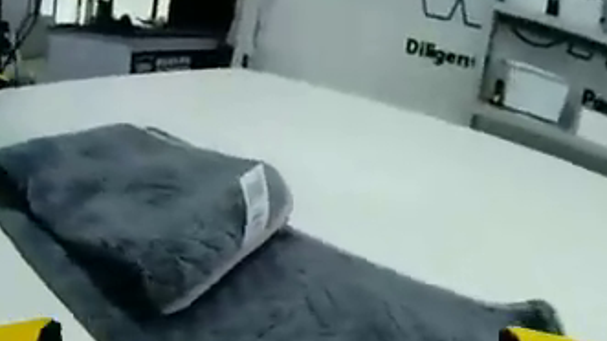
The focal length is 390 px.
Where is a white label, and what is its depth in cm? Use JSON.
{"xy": [255, 191], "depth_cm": 25.0}
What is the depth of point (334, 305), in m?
0.231
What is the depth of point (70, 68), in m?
2.634
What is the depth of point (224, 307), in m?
0.217
